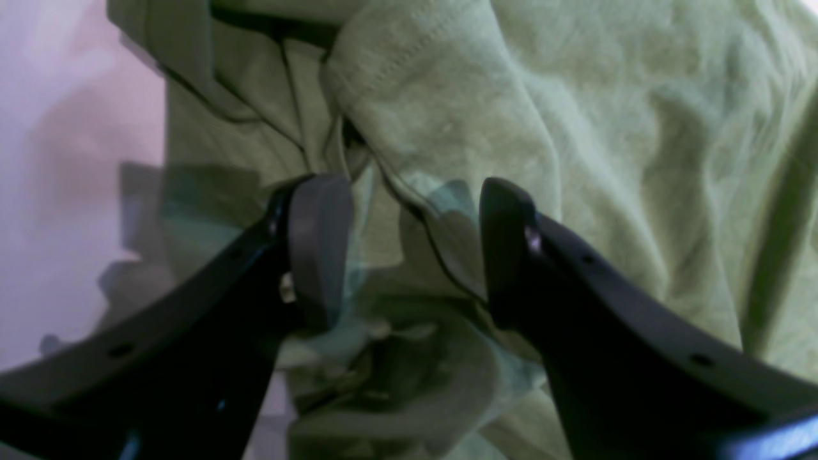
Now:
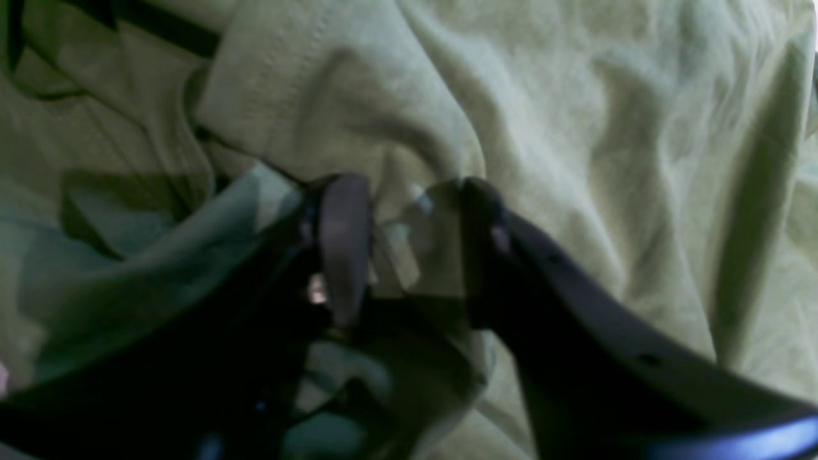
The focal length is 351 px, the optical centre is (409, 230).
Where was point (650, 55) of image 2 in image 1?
[700, 90]
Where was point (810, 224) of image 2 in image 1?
out of view
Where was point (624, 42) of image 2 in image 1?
[677, 79]
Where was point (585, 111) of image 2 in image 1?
[640, 136]
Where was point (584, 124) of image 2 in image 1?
[638, 148]
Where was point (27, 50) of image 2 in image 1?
[220, 84]
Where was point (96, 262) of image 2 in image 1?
hidden
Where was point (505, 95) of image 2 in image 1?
[576, 123]
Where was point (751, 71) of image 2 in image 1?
[785, 104]
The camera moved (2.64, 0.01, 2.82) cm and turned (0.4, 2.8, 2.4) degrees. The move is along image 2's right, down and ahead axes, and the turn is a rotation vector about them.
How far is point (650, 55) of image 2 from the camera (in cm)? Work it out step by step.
Same point in image 1: (700, 90)
Lens distortion: small
With the camera's turn undone = (700, 90) rotated by (-0.4, -2.8, -2.4) degrees = (666, 87)
Disparity in y = 87 - 55 = 32 px
Pixels from centre = 87 - 230 = -143 px
Depth = (focal length * move down - pixels from centre * move ahead) / disparity = (351 * 0.01 - (-143) * 2.82) / 32 = (3.51 - (-403.26)) / 32 = 406.77 / 32 = 12.7 cm
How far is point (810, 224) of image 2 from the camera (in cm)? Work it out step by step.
Same point in image 1: out of view, so can't triangulate
Depth by eye: about 20.3 cm
